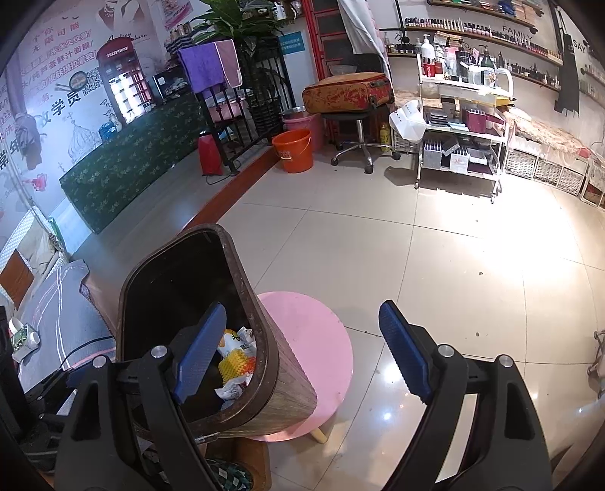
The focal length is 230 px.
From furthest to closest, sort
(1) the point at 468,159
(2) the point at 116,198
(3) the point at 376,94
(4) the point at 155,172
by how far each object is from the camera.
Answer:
1. (4) the point at 155,172
2. (2) the point at 116,198
3. (3) the point at 376,94
4. (1) the point at 468,159

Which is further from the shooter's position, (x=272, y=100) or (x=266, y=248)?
(x=272, y=100)

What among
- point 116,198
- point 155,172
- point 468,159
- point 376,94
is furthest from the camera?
point 155,172

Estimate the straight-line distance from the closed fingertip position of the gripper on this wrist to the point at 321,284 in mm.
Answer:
825

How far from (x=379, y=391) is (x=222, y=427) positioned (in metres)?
0.64

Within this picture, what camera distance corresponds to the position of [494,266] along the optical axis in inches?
30.42

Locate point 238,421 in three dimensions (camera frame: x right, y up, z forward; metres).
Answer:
(-0.053, -0.141, 0.140)

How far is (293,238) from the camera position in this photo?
117.2 cm

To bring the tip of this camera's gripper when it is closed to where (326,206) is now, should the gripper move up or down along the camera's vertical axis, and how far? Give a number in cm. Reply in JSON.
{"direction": "up", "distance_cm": 25.5}

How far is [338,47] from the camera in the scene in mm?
1274

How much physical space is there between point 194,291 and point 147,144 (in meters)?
2.45

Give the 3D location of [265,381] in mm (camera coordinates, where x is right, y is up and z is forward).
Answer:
(-31, -109, 160)

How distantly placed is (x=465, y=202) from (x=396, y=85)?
1101 millimetres

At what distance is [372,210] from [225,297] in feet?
3.17

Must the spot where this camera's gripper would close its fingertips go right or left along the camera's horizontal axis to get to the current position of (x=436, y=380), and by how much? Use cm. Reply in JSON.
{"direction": "right", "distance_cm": 4.3}

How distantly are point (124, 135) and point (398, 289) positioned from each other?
8.905 ft

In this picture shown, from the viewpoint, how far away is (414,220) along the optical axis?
3.531ft

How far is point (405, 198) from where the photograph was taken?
120.9 centimetres

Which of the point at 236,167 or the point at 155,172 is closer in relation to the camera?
the point at 236,167

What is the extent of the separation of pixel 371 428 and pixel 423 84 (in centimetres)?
148.4

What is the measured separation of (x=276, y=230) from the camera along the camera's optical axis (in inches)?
49.26

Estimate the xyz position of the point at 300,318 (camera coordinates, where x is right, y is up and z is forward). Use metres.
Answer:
(-0.010, -0.172, 0.525)

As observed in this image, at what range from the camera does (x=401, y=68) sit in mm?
1290

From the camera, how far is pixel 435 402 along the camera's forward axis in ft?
0.16

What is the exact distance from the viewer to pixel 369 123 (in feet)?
5.12

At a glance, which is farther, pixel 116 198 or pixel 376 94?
pixel 116 198

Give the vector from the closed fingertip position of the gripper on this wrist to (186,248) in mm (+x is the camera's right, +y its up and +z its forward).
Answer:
(-195, 30, 220)
